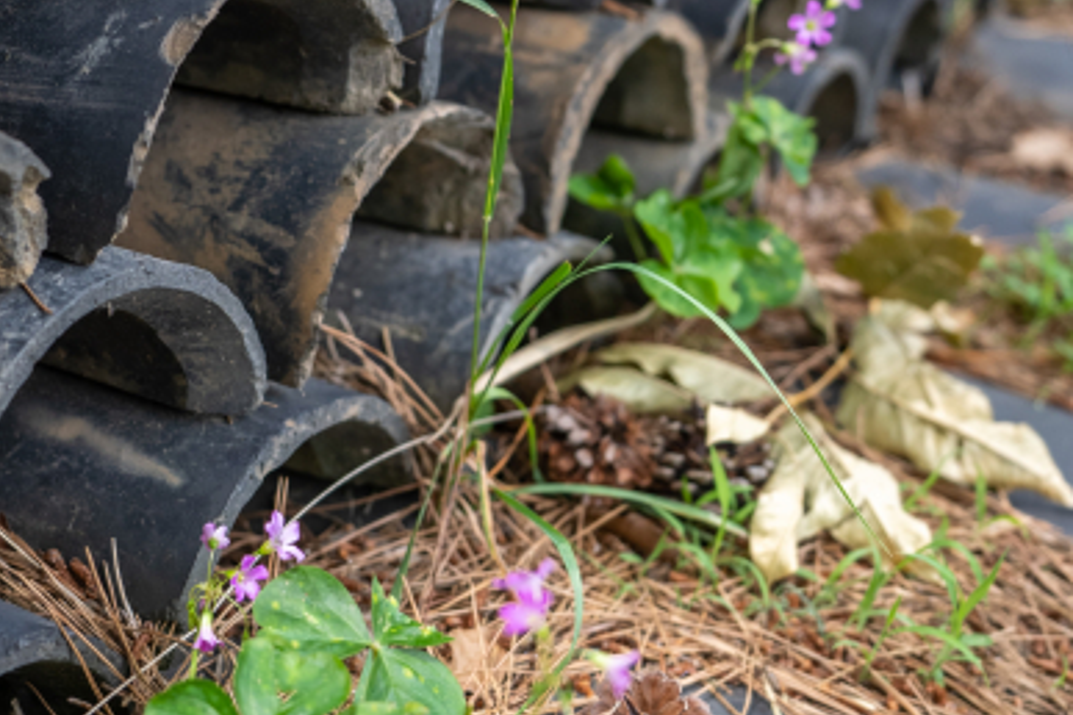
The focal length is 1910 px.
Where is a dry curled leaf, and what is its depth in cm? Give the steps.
Location: (827, 505)
Edges: (761, 497), (924, 522)
Size in the image = sqrt((924 - 761)^2 + (522 - 497)^2) = 165 px
Real size ≈ 5.8 cm
Depth = focal length * real size / size in the image = 1910 * 5.8 / 165 = 67.1 cm
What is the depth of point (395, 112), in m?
0.622
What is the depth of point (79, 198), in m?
0.508
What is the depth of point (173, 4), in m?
0.516
